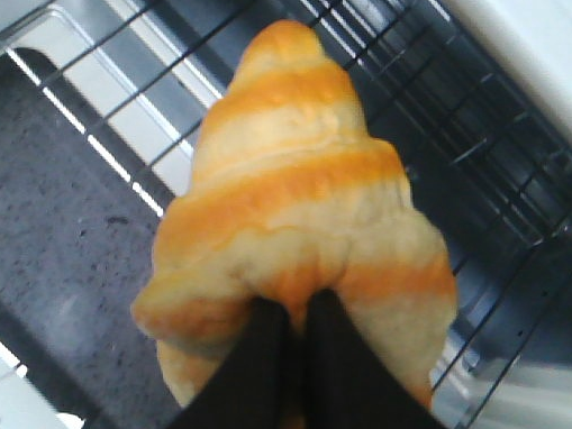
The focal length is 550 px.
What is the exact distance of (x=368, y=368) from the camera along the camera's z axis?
0.278 feet

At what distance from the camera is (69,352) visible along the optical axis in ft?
0.834

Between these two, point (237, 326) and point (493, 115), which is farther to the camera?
point (493, 115)

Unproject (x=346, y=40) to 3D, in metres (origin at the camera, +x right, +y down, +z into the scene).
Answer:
(0.032, -0.092, 0.287)

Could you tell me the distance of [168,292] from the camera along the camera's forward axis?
4.79 inches

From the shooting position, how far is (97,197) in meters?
0.268

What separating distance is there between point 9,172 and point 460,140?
0.738 feet

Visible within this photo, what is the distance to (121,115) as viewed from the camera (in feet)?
0.789

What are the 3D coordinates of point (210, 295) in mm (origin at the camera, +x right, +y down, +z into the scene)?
(-16, 17, 116)

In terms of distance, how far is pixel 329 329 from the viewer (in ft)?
0.317

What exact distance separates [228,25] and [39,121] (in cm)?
10.1

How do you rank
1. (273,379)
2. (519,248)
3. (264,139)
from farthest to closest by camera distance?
1. (519,248)
2. (264,139)
3. (273,379)

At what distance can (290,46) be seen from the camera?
0.139 meters

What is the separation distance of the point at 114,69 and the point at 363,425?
0.694 feet

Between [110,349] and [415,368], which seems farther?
[110,349]

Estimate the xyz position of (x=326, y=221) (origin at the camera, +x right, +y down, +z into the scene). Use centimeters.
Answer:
(0.9, 0.2, 11.8)

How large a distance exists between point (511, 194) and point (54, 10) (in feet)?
0.791

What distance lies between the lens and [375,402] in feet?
0.248

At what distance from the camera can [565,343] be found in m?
0.215

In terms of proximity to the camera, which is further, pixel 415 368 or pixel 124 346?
pixel 124 346

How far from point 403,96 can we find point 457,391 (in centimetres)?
15.0

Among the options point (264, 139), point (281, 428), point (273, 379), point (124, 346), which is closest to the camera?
point (273, 379)

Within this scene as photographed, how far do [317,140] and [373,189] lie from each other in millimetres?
17
